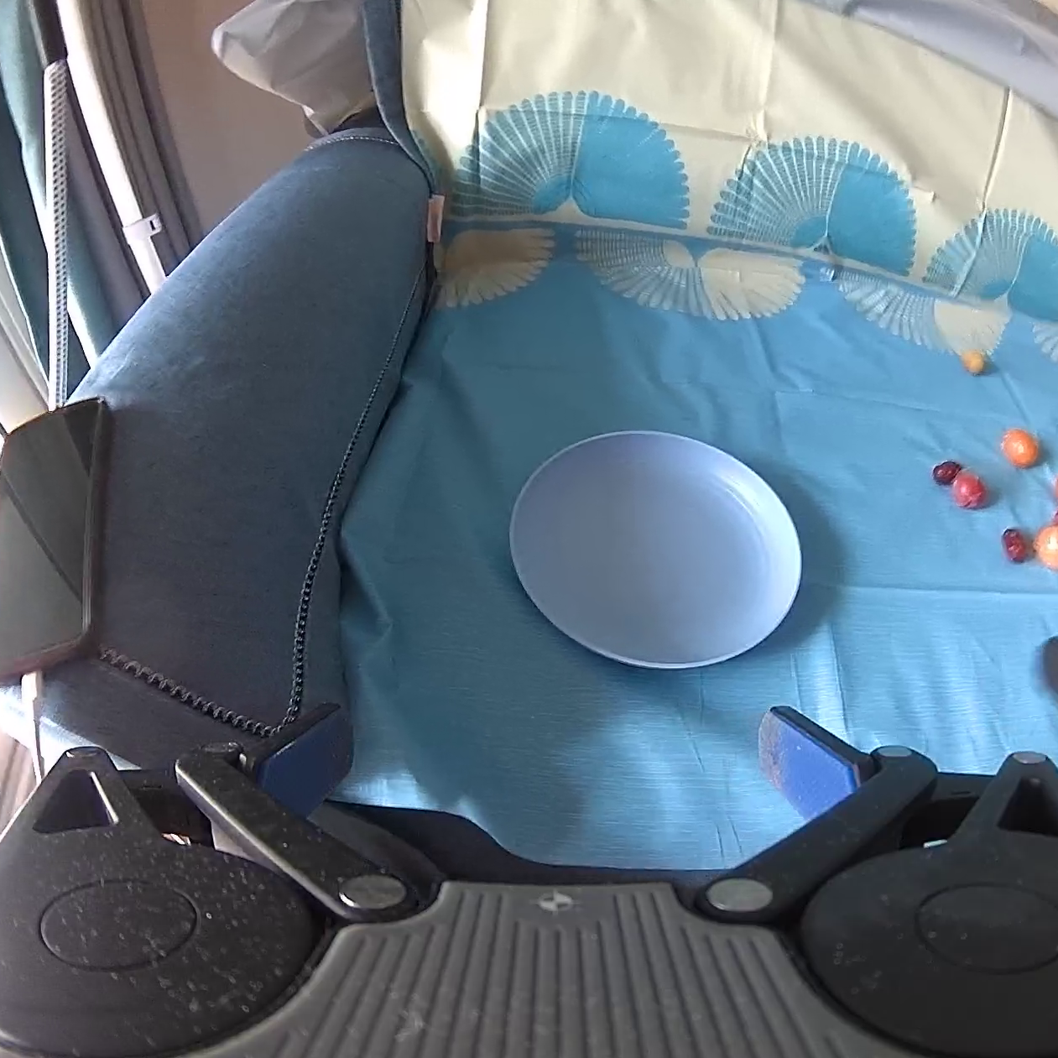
<question>After swapping the positions of the phone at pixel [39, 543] and the red fruit at pixel [966, 490] in an editor, which side of the red fruit at pixel [966, 490] is the phone on, right or left?</question>
<answer>right</answer>
<question>Which would a lidar pulse from the camera bounce back from sooner: the red fruit at pixel [966, 490] or the phone?</question>
<answer>the phone</answer>
<question>Was the camera aimed too far left to have the red fruit at pixel [966, 490] centred?</question>
<answer>yes</answer>
